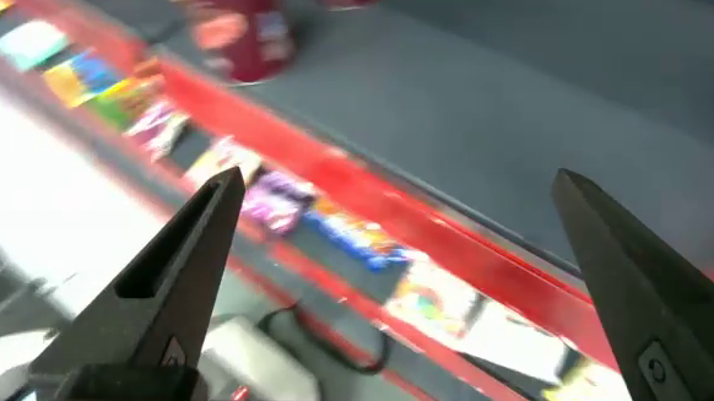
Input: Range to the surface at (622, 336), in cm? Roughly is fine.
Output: Roughly 9 centimeters from the viewpoint.
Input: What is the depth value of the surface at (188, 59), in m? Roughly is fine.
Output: Somewhere near 0.32 meters.
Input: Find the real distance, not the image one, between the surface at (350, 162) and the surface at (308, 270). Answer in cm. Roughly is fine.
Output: About 44 centimeters, straight-line.
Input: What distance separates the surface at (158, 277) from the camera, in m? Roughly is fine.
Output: That's 0.09 meters.
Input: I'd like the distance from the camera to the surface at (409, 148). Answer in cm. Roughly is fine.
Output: Close to 28 centimeters.
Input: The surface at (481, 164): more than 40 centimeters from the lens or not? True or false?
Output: false
